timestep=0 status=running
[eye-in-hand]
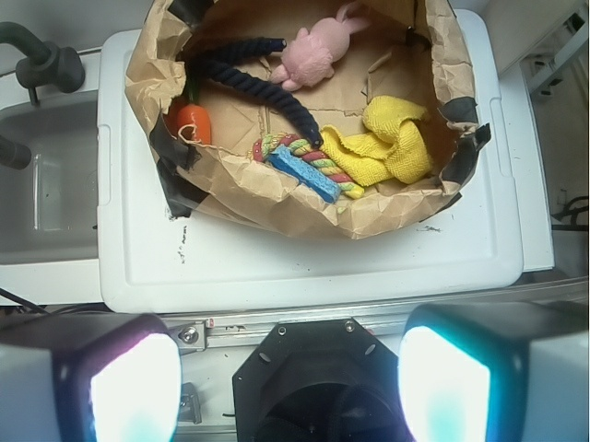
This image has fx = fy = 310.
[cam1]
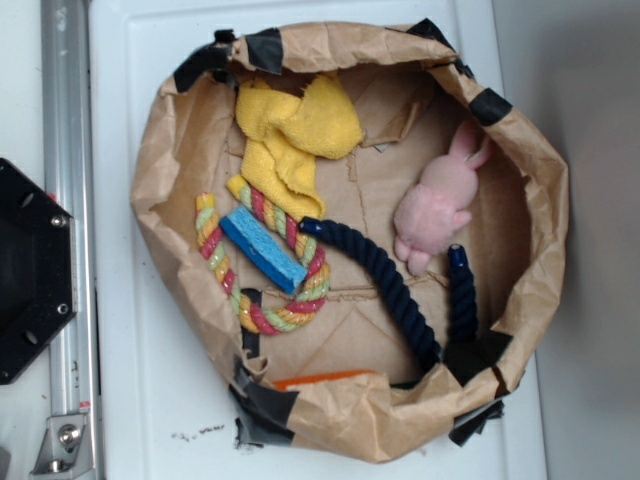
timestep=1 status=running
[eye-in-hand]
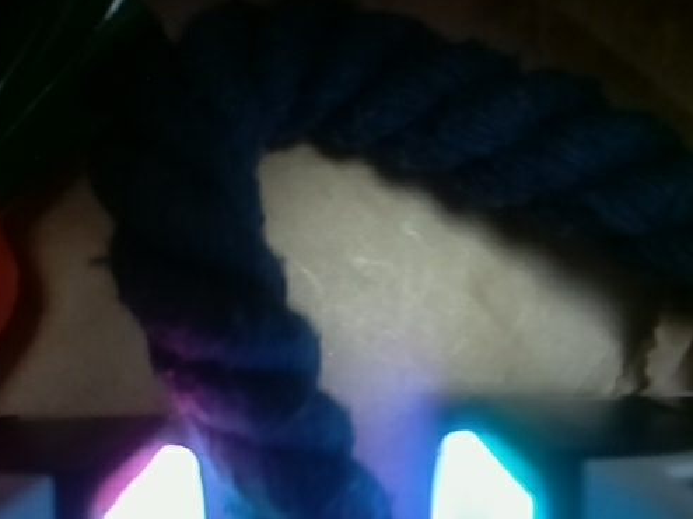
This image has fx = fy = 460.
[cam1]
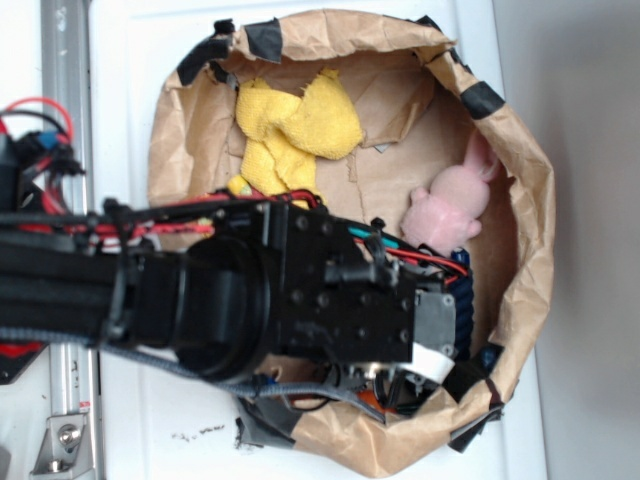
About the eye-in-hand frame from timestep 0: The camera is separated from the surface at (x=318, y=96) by 32 centimetres.
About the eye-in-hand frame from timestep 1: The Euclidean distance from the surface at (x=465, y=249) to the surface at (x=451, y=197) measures 1 centimetre.
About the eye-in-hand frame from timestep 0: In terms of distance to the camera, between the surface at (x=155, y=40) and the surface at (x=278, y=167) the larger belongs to the surface at (x=278, y=167).
